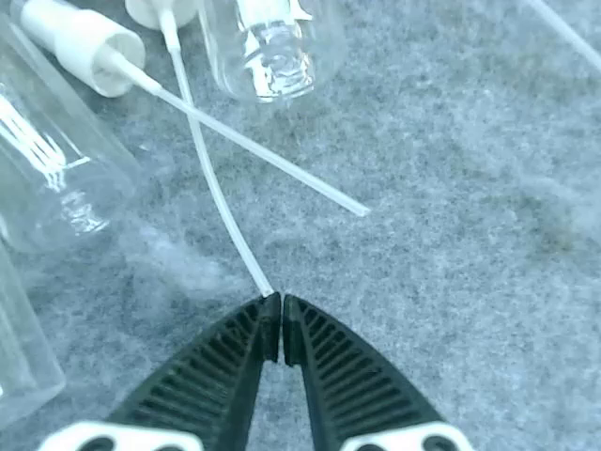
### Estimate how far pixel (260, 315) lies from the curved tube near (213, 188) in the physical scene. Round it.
Around 2 in

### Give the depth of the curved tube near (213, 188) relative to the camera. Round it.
Around 6 in

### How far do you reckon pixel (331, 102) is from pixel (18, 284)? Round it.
Around 5 in

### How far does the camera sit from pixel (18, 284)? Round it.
Around 6 in

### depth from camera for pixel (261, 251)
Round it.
Around 6 in

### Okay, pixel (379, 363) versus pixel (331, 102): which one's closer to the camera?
Pixel (379, 363)

